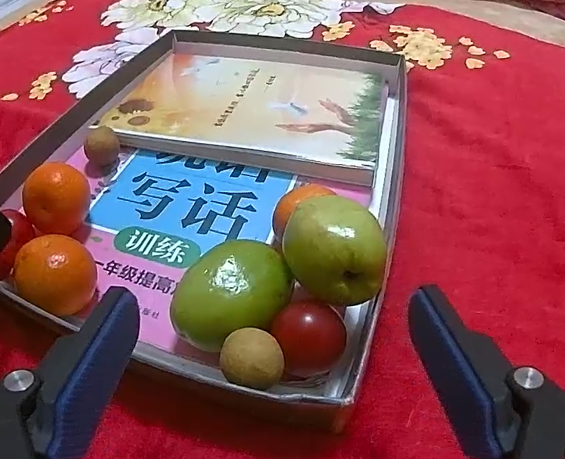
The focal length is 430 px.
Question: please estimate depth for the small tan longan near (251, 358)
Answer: Around 146 mm

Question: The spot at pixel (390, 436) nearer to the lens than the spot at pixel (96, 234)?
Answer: Yes

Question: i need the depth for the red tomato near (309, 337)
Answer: Around 156 mm

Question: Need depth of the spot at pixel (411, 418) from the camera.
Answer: Around 157 mm

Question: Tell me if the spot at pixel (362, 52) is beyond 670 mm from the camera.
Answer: No

